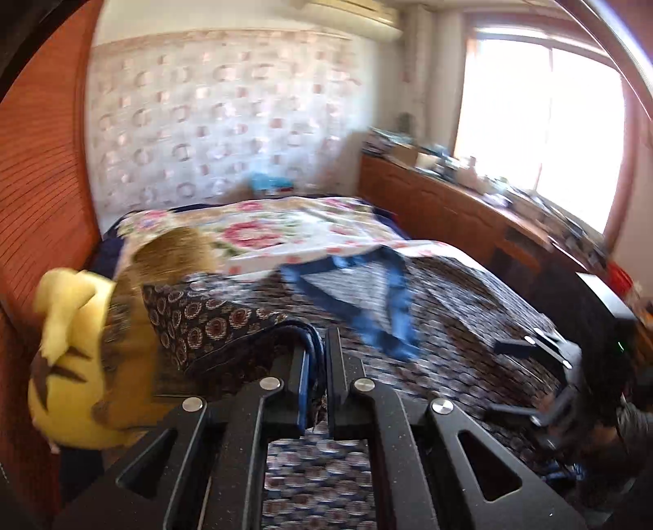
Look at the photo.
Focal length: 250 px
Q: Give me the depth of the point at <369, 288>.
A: 0.41 m
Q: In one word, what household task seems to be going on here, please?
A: Folding
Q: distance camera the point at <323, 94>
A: 1.78 m
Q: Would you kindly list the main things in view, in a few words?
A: Bed, patterned fabric, yellow plush item, window, curtain, wooden cabinets, gripper
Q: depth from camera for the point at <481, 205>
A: 1.30 m
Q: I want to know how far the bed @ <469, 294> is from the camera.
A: 0.41 m
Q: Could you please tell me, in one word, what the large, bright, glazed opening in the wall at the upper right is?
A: Window
